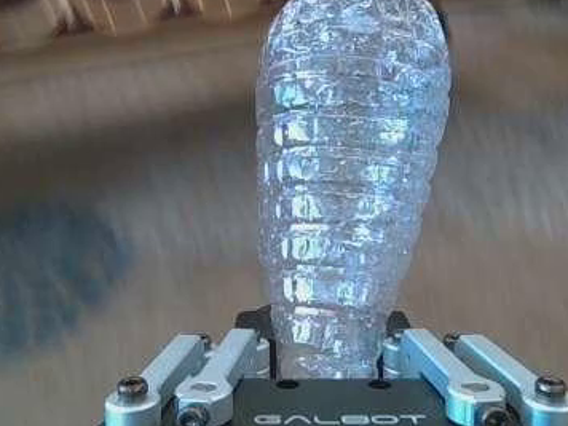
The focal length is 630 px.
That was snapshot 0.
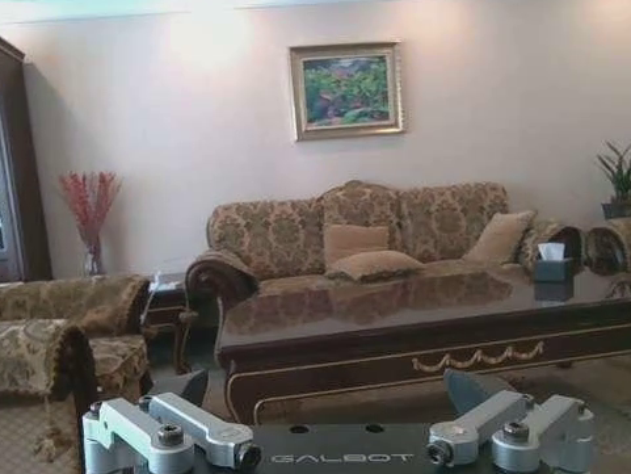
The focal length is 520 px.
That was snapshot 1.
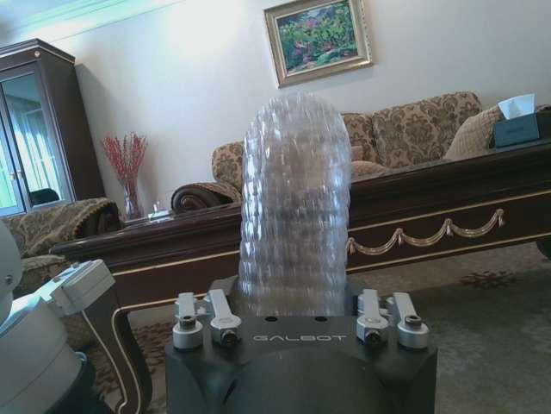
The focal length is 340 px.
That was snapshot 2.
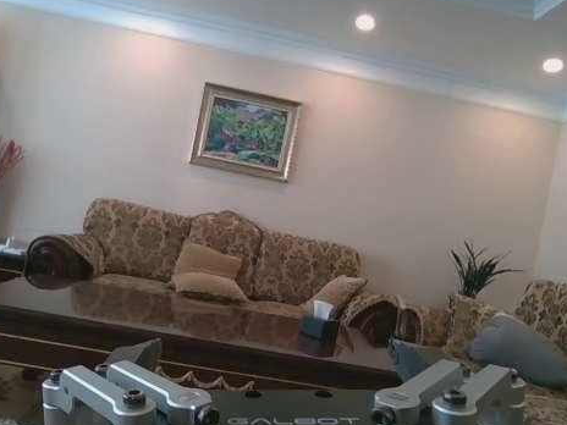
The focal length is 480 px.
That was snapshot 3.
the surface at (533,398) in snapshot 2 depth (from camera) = 70.2cm
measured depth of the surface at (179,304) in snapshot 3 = 224.0cm
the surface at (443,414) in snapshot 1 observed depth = 212.9cm
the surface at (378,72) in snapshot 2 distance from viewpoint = 279.8cm
